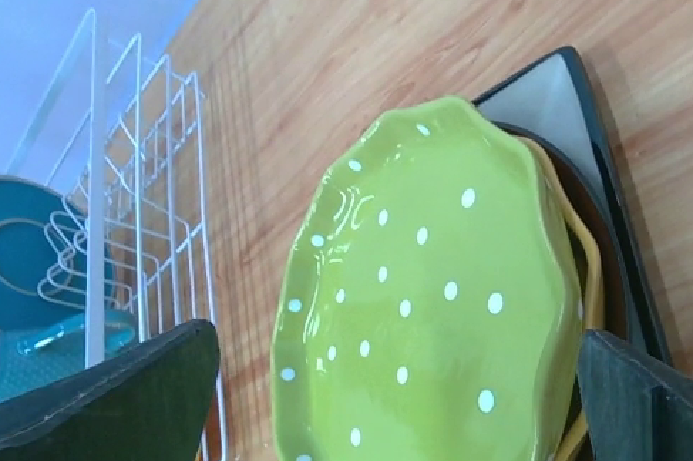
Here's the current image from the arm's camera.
The distance separating the green-dotted plate at pixel (434,339) from the fingertips is 0.10 meters.
Ignoring sideways offset, the dark square plate at pixel (564,96) is ahead of the fingertips along the tool axis by 0.14 meters.
The dark square plate at pixel (564,96) is positioned to the gripper's right.
